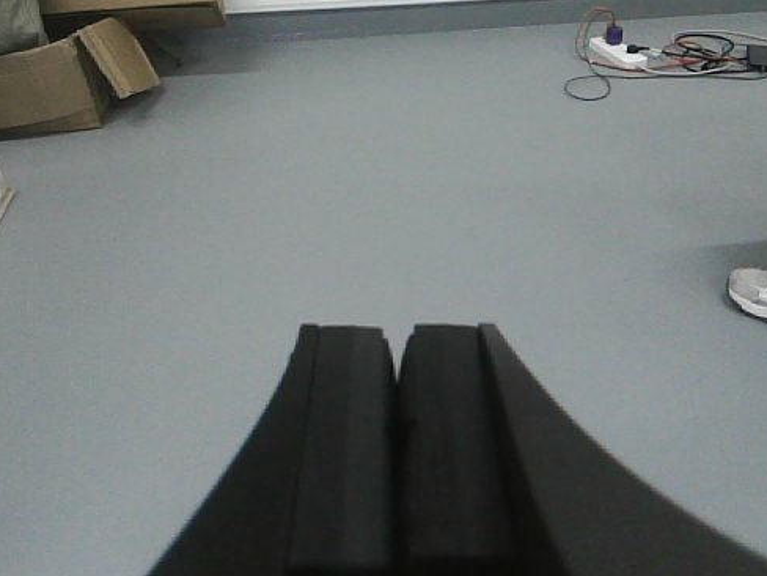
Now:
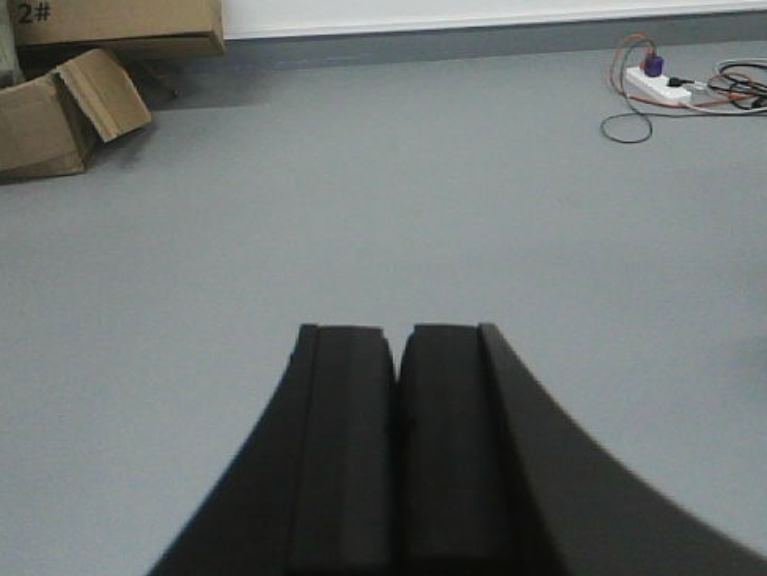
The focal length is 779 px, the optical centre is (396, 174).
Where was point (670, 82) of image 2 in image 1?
[628, 49]
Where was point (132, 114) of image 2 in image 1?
[143, 76]
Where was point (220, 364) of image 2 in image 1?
[228, 273]
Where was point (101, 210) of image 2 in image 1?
[118, 157]
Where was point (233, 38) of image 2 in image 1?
[233, 12]
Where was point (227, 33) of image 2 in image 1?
[227, 7]
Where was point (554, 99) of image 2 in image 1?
[524, 65]
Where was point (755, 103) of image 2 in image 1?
[704, 66]
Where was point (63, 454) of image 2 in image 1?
[97, 339]
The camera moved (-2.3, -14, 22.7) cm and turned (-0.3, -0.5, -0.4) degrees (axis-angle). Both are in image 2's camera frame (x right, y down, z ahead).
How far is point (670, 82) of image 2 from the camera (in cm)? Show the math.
In image 1: (628, 49)
Lens distortion: small
Corrected for the turn = (628, 49) rotated by (0.3, 0.5, 0.4) degrees = (637, 46)
Shift in y = 46 - 82 = -36 px
Pixels from centre = 46 - 174 = -128 px
Depth = (focal length * move down - pixels from centre * move ahead) / shift = (779 * (-14) - (-128) * 22.7) / (-36) = (-10906 - (-2905.6)) / (-36) = -8000.4 / (-36) = 222.2 cm
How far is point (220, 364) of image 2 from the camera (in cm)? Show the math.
In image 1: (228, 273)
Lens distortion: small
Corrected for the turn = (228, 273) rotated by (0.3, 0.5, 0.4) degrees = (235, 268)
Shift in y = 268 - 364 = -96 px
Pixels from centre = 268 - 174 = 94 px
Depth = (focal length * move down - pixels from centre * move ahead) / shift = (779 * (-14) - 94 * 22.7) / (-96) = (-10906 - 2133.8) / (-96) = -13039.8 / (-96) = 135.8 cm
